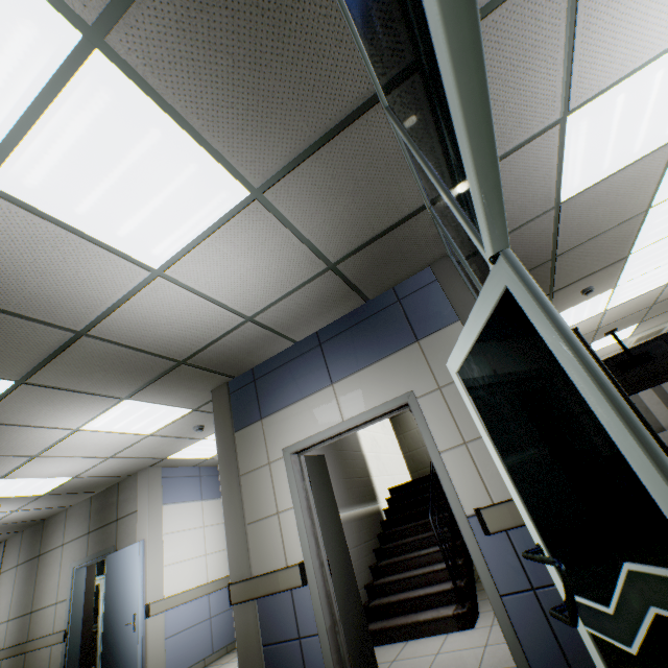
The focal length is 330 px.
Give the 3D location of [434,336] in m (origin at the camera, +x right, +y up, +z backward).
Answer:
(0.96, -0.02, -3.17)

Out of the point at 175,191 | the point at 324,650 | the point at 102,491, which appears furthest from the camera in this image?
the point at 102,491

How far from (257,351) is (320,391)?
0.92m

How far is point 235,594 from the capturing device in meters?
3.29

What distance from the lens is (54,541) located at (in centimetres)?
717

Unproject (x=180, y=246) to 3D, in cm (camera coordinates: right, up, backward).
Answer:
(-110, 63, -240)

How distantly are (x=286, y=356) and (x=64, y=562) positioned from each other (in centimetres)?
713

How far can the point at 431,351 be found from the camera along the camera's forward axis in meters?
3.14

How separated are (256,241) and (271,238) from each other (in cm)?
12

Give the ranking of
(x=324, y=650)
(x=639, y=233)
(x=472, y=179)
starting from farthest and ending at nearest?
(x=639, y=233), (x=324, y=650), (x=472, y=179)

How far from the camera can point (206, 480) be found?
738cm

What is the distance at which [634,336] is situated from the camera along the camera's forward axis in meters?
8.17

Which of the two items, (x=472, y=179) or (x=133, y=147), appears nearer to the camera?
(x=472, y=179)

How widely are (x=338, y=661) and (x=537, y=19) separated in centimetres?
461

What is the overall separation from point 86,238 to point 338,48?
6.18 feet

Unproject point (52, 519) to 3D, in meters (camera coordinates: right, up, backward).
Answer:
(-6.29, -4.14, -7.47)

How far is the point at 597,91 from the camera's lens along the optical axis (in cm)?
227

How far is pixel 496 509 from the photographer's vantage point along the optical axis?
2461mm

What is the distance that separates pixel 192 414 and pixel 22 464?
2491mm

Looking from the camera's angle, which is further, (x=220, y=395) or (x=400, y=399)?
(x=220, y=395)

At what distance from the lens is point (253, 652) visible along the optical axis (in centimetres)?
304

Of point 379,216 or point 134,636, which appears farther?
point 134,636

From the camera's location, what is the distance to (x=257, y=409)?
3969 millimetres
